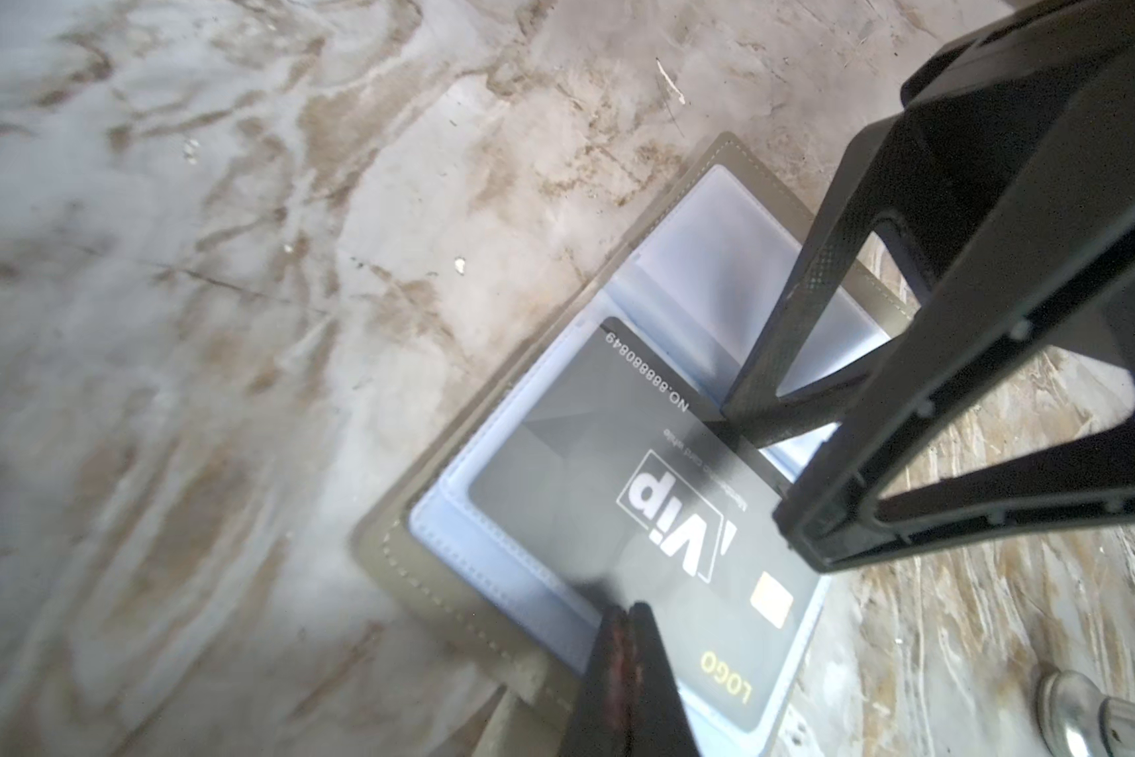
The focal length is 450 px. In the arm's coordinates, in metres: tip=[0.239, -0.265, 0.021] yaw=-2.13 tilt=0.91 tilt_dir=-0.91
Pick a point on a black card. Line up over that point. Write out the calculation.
Black card: at (618, 487)
Spot straight below the gripper: (611, 623)
Gap right in the image ≈ -0.003 m
Gap up in the image ≈ 0.027 m
Image right, in the arm's axes = (cos(yaw), sin(yaw)) = (cos(-2.13), sin(-2.13)) = (-0.531, -0.848)
Image up, in the arm's axes = (-sin(yaw), cos(yaw)) = (0.848, -0.531)
Move = gap right · image right + gap up · image up = -0.003 · (-0.531, -0.848) + 0.027 · (0.848, -0.531) = (0.024, -0.012) m
Target = tip + move = (0.239, -0.265) + (0.024, -0.012) = (0.263, -0.277) m
Length of the move = √(0.024² + (-0.012)²) = 0.027 m
Lined up to begin with (within 0.02 m)? 0.027 ≥ 0.02, so no
